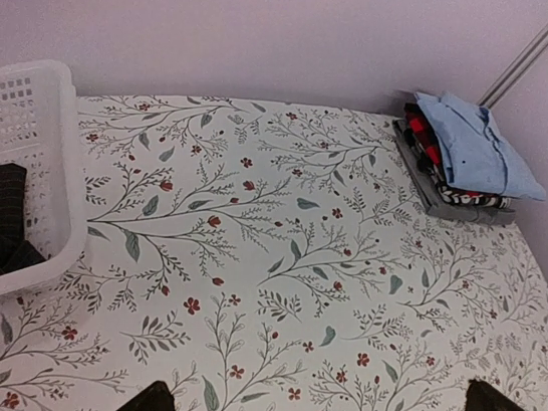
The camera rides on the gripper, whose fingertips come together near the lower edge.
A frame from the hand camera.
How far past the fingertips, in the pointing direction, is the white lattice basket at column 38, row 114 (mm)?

260

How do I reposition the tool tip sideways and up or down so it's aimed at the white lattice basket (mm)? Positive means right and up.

-330, 85

